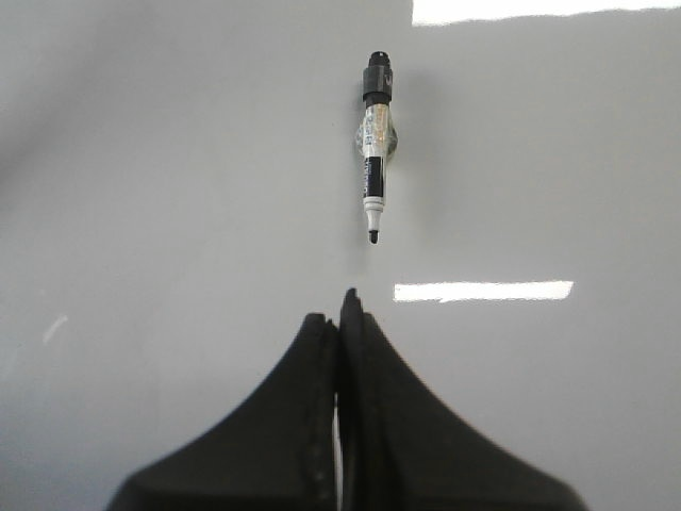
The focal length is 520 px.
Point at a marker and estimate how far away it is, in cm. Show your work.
Pixel: (377, 137)
Opposite edges: (377, 52), (377, 242)
Apparent size = 242 - 52 = 190 px
True size ~ 13.2 cm
Distance from the camera = focal length * true size / apparent size = 520 * 13.2 / 190 = 36.1 cm
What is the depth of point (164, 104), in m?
0.396
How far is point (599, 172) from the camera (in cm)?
36.8
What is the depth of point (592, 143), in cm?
37.3
